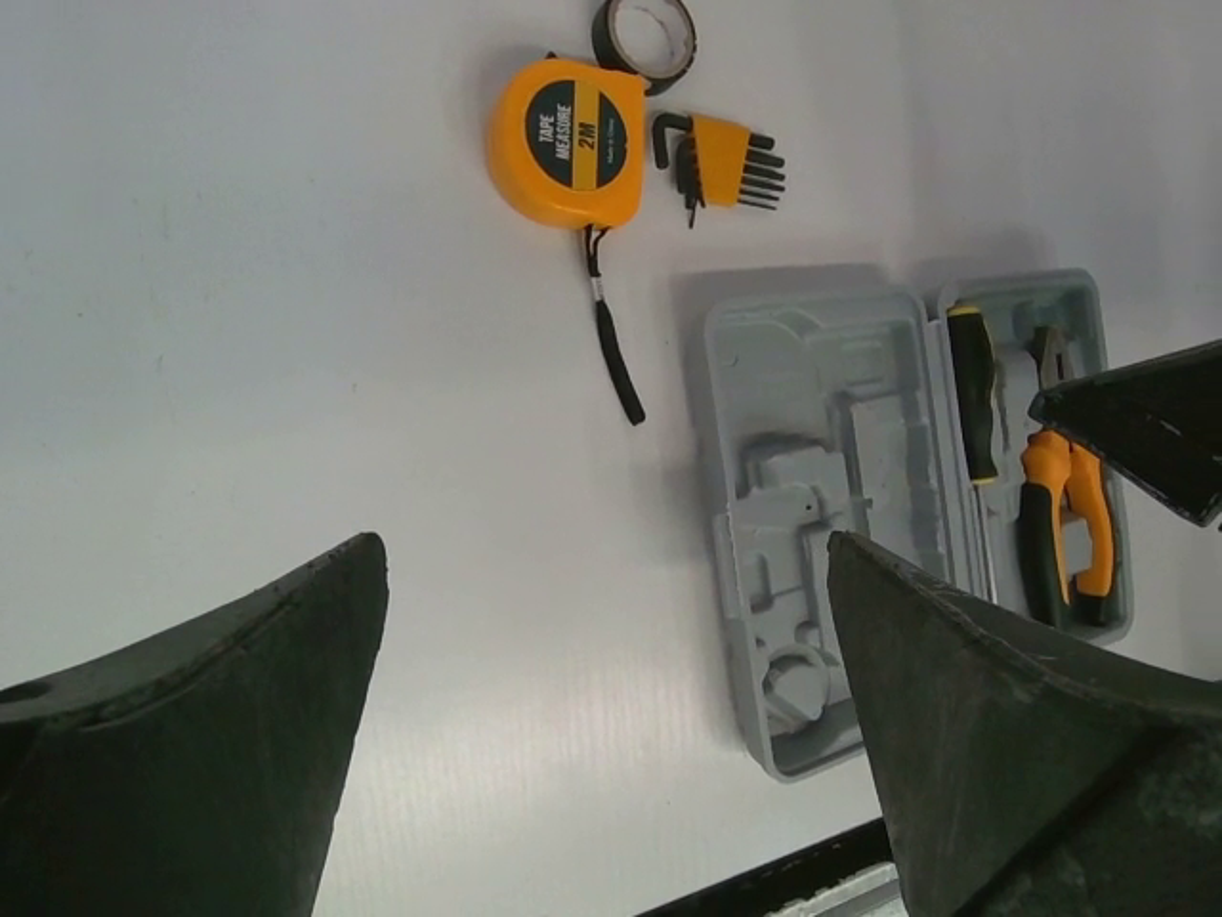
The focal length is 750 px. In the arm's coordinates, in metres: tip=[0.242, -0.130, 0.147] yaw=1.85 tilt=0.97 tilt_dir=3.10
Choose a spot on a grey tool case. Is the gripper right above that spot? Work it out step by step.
Grey tool case: pixel (825, 415)
Spot straight below the gripper: (456, 521)
Error right in the image ≈ 0.164 m
Error up in the image ≈ 0.042 m
Image right, in the arm's axes = (cos(yaw), sin(yaw)) = (cos(1.85), sin(1.85)) = (-0.276, 0.961)
Image up, in the arm's axes = (-sin(yaw), cos(yaw)) = (-0.961, -0.276)
Move = error right * image right + error up * image up = 0.164 * (-0.276, 0.961) + 0.042 * (-0.961, -0.276) = (-0.086, 0.146) m
Target = tip + move = (0.242, -0.130) + (-0.086, 0.146) = (0.156, 0.016) m
Length of the move = sqrt((-0.086)^2 + 0.146^2) = 0.169 m
Lined up (within 0.02 m)? 0.169 >= 0.02, so no
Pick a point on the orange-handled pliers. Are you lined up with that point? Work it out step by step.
Orange-handled pliers: pixel (1062, 472)
Spot straight below the gripper: (456, 521)
Error right in the image ≈ 0.305 m
Error up in the image ≈ 0.016 m
Image right, in the arm's axes = (cos(yaw), sin(yaw)) = (cos(1.85), sin(1.85)) = (-0.276, 0.961)
Image up, in the arm's axes = (-sin(yaw), cos(yaw)) = (-0.961, -0.276)
Move = error right * image right + error up * image up = 0.305 * (-0.276, 0.961) + 0.016 * (-0.961, -0.276) = (-0.100, 0.289) m
Target = tip + move = (0.242, -0.130) + (-0.100, 0.289) = (0.142, 0.159) m
Length of the move = sqrt((-0.100)^2 + 0.289^2) = 0.306 m
Lined up (within 0.02 m)? 0.306 >= 0.02, so no
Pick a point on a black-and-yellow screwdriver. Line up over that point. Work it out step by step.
Black-and-yellow screwdriver: pixel (974, 358)
Spot straight below the gripper: (456, 521)
Error right in the image ≈ 0.238 m
Error up in the image ≈ 0.070 m
Image right, in the arm's axes = (cos(yaw), sin(yaw)) = (cos(1.85), sin(1.85)) = (-0.276, 0.961)
Image up, in the arm's axes = (-sin(yaw), cos(yaw)) = (-0.961, -0.276)
Move = error right * image right + error up * image up = 0.238 * (-0.276, 0.961) + 0.070 * (-0.961, -0.276) = (-0.133, 0.209) m
Target = tip + move = (0.242, -0.130) + (-0.133, 0.209) = (0.109, 0.079) m
Length of the move = sqrt((-0.133)^2 + 0.209^2) = 0.248 m
Already lined up (within 0.02 m)? 0.248 >= 0.02, so no
